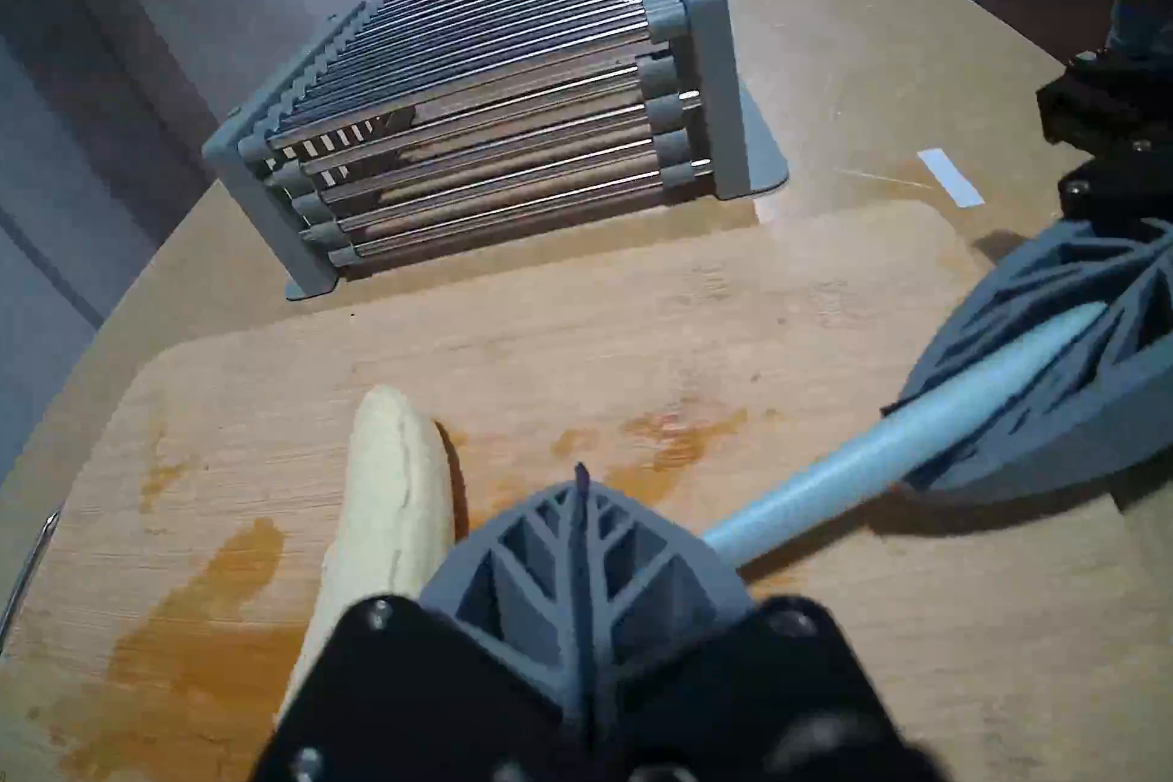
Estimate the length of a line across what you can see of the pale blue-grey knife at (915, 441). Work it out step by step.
Physical size ≈ 1.1 cm
Edge pixels: (896, 411), (927, 461)
Size in the image = √((927 - 896)² + (461 - 411)²) = 59 px
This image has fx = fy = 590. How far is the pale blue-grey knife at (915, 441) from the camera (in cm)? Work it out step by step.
Depth = focal length × physical size / size in the image = 590 × 1.1 / 59 = 11.0 cm
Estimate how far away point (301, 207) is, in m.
0.26
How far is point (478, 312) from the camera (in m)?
0.23
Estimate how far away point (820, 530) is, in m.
0.14
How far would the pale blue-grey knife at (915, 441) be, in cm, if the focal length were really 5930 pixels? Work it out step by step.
Depth = focal length × physical size / size in the image = 5930 × 1.1 / 59 = 110.6 cm
